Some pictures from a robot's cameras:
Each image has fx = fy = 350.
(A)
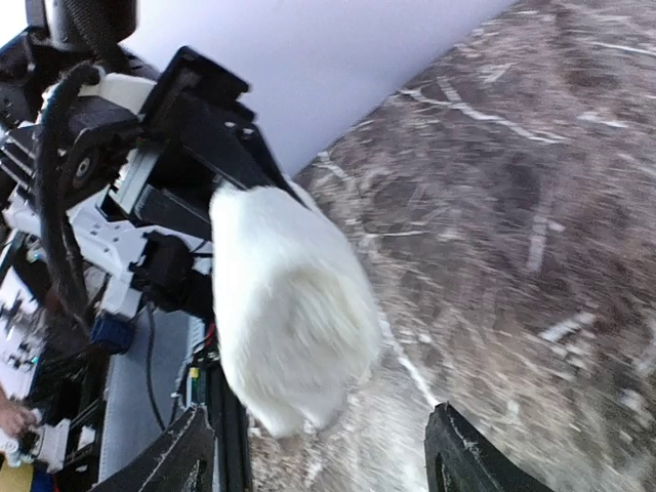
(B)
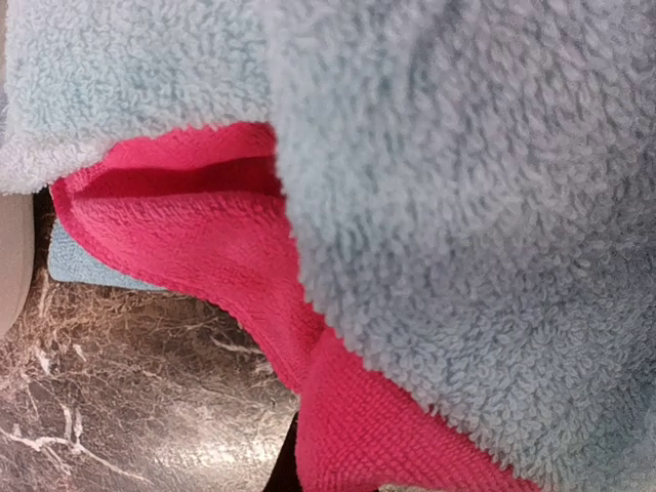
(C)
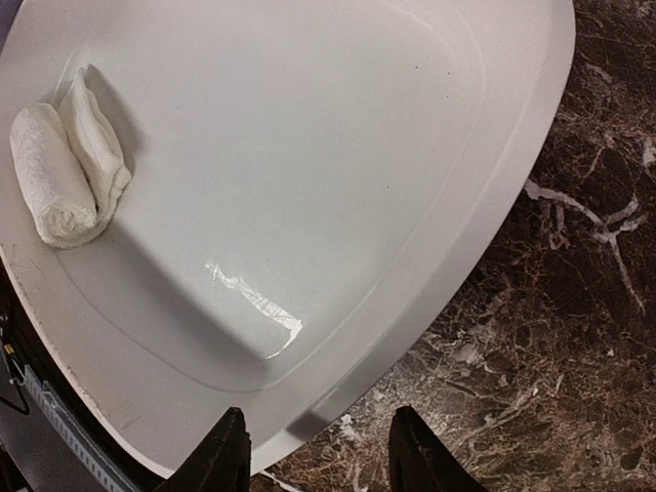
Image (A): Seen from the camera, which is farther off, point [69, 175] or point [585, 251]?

Point [585, 251].

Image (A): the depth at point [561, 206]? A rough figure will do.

About 24 centimetres.

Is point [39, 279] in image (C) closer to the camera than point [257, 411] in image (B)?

No.

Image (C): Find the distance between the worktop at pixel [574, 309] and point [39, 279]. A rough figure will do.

About 31 centimetres.

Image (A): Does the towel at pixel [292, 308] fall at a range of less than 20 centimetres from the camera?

Yes.

